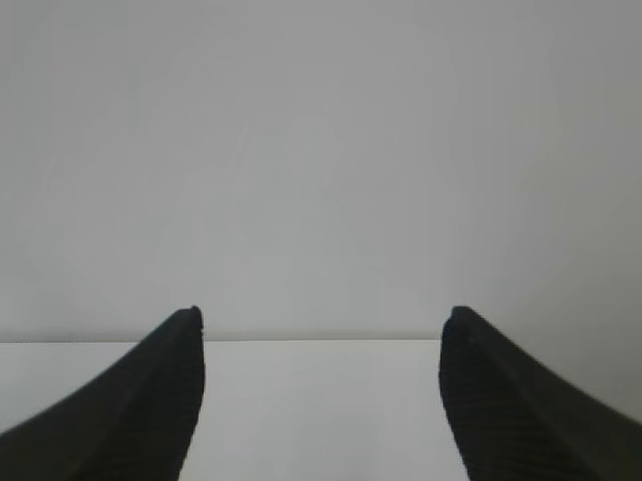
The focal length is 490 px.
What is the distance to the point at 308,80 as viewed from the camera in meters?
0.50

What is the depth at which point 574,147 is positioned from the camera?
1.775 feet

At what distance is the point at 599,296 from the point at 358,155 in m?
0.38

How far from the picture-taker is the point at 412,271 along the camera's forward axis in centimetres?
62.6

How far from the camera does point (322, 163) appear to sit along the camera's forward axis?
55.0cm

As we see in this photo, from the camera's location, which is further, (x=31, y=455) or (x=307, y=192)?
(x=307, y=192)

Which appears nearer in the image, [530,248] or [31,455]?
[31,455]

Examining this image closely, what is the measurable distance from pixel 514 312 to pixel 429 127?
29.5 cm

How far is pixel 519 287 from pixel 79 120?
0.56 meters

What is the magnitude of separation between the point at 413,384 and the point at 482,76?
362mm

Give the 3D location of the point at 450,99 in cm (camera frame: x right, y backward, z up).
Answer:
(13.3, -51.4, 12.8)

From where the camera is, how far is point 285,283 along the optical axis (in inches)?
24.87

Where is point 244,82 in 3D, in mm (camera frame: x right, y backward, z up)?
(-80, -503, 143)

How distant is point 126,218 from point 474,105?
1.345ft

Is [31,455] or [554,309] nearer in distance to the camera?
[31,455]

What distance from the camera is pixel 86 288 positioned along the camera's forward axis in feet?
2.06

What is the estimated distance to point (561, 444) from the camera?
0.227ft

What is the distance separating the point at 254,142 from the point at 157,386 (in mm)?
464

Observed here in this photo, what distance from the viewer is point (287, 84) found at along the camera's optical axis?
1.656 feet

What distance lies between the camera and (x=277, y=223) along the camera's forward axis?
0.59m

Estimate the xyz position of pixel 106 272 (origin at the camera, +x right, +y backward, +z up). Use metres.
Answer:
(-0.269, -0.615, -0.062)
